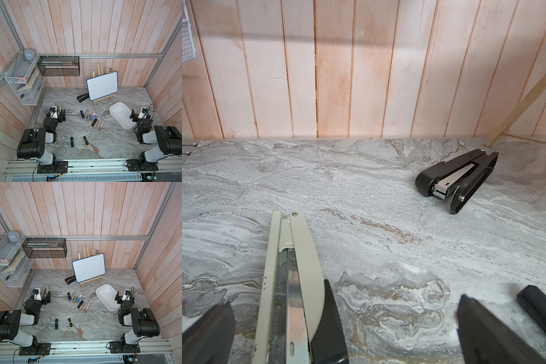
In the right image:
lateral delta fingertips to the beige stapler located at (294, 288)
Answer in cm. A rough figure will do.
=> left by 4 cm
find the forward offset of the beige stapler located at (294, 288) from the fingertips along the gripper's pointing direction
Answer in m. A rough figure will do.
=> about 0.07 m
